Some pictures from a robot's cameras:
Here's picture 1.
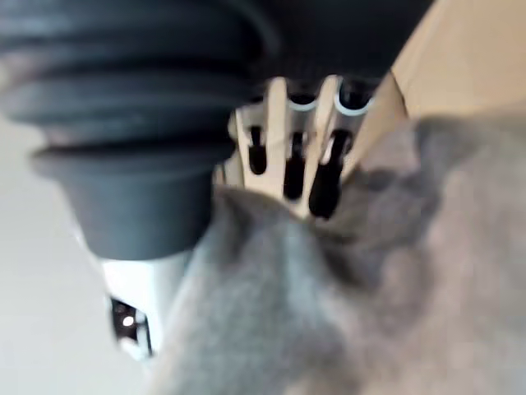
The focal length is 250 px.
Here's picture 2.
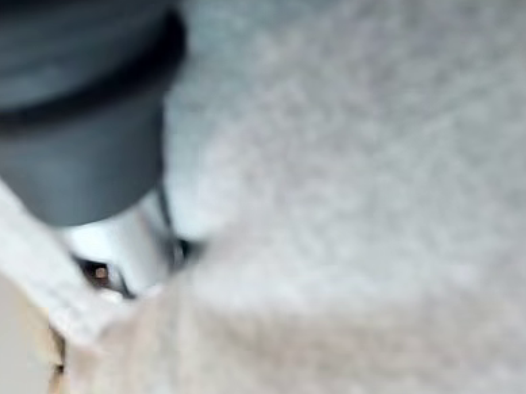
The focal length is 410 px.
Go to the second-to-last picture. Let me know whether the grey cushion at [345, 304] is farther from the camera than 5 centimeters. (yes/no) Yes.
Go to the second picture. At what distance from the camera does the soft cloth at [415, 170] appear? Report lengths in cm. ~7.0 centimeters.
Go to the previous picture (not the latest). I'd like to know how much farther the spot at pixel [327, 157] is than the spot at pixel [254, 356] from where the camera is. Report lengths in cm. ~4.5 centimeters.
